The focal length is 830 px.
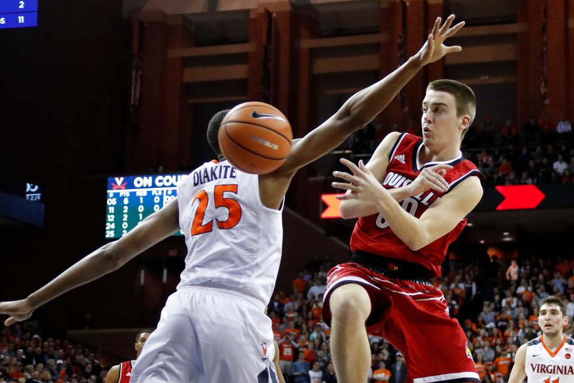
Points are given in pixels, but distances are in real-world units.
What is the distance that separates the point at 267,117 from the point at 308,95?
24.2 metres

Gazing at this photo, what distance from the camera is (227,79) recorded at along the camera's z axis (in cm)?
2906

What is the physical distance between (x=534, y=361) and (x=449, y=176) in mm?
4508

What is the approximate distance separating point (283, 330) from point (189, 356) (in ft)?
54.2

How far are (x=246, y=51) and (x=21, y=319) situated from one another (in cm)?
2470

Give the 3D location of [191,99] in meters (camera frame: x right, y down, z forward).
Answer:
(-3.39, -3.27, 29.66)

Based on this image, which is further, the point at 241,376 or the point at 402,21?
the point at 402,21

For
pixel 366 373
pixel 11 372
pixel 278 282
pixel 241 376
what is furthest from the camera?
pixel 278 282

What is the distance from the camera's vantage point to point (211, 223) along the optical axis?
432 centimetres

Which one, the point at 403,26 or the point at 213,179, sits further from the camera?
the point at 403,26

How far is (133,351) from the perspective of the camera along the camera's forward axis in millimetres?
26234

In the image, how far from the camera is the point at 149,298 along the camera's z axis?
28.4 metres

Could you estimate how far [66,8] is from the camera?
28.6 metres

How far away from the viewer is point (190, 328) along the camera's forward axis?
4.12 m

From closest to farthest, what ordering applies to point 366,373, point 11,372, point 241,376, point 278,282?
1. point 241,376
2. point 366,373
3. point 11,372
4. point 278,282

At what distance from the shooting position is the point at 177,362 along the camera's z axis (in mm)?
4090

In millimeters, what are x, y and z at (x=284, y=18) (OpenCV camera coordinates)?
(-71, -5911, 28453)

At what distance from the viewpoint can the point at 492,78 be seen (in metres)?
27.1

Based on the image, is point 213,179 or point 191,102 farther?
point 191,102

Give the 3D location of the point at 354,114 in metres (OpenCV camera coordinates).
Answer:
(0.34, -0.39, 4.18)

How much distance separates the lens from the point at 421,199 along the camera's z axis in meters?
5.48

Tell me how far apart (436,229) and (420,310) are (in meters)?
0.61

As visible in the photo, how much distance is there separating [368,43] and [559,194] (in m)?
9.34
